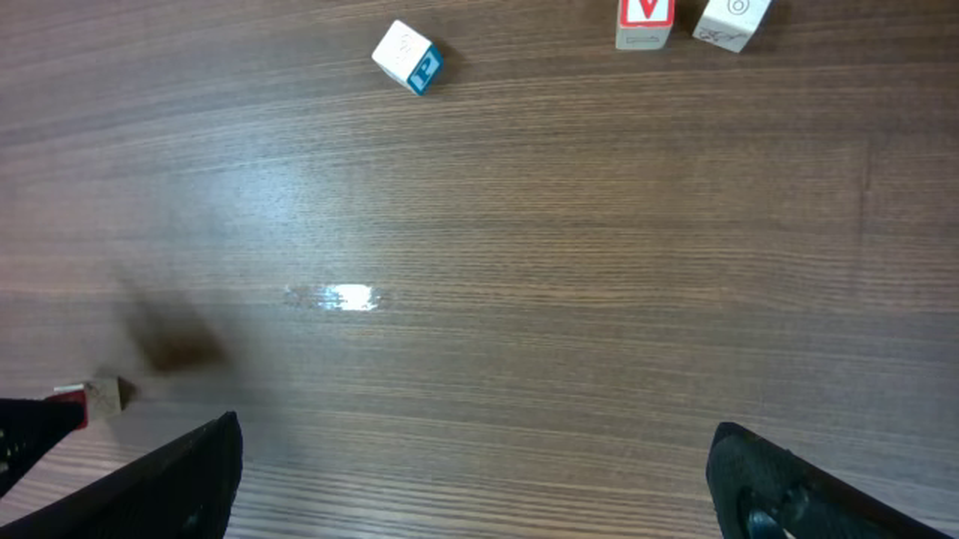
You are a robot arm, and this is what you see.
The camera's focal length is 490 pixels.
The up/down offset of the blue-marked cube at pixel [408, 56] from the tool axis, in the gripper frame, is 6.6 cm up.
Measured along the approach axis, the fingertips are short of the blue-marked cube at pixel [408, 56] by 27.1 cm.
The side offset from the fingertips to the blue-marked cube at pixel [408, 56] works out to 4.5 cm left.
